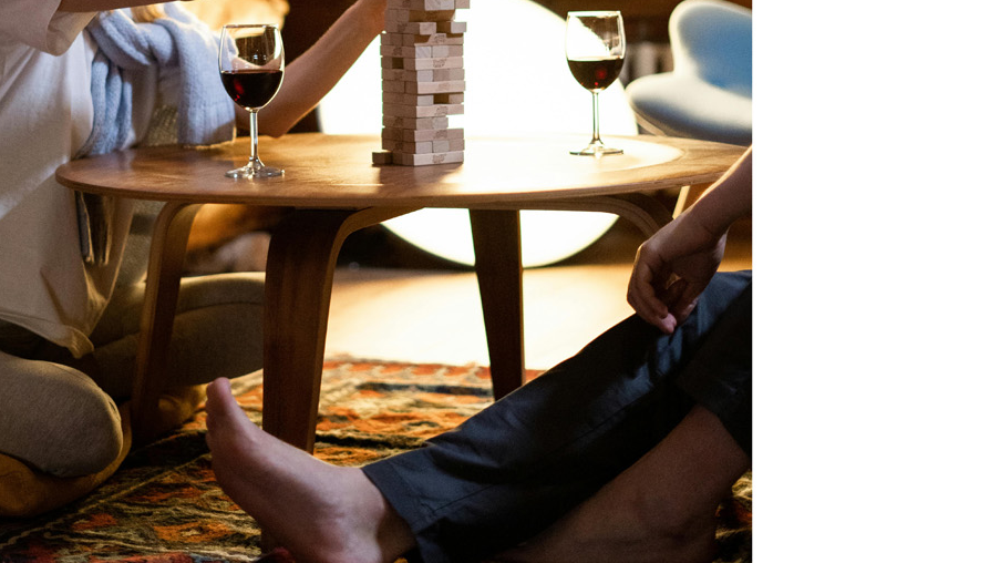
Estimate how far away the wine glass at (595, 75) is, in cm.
208.8
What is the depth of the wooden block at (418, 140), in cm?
206.6
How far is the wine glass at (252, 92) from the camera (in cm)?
198.3
